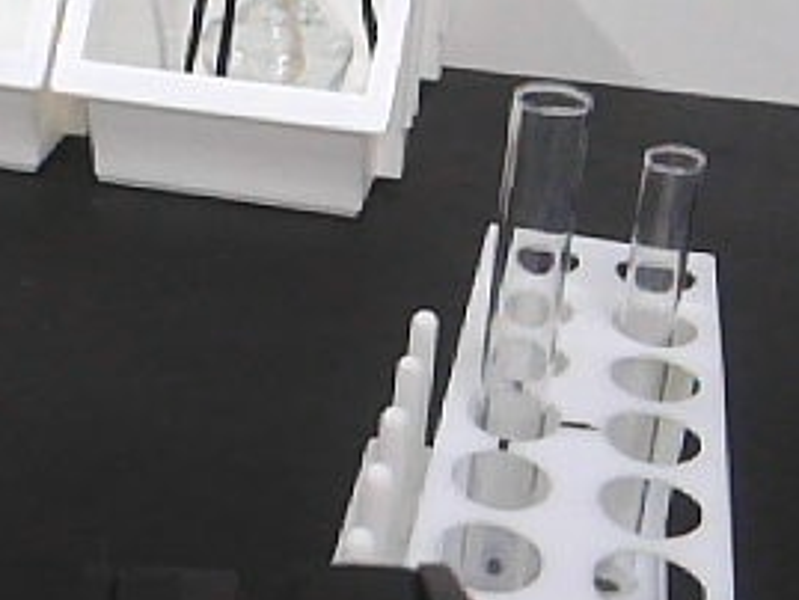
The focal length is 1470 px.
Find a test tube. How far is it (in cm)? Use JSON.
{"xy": [669, 167], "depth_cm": 39.3}
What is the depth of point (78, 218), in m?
0.670
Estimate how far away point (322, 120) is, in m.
0.634
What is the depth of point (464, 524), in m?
0.333
